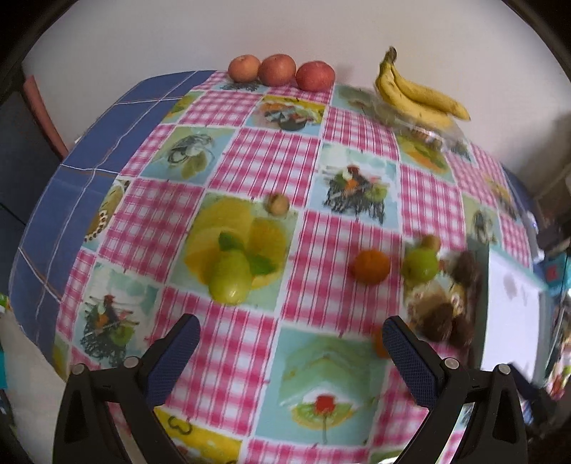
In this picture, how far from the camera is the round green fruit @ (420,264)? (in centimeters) 19.1
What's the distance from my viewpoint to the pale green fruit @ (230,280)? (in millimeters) 169
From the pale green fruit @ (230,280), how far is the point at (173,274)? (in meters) 0.078
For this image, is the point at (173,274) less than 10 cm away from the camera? no
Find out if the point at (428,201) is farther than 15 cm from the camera yes
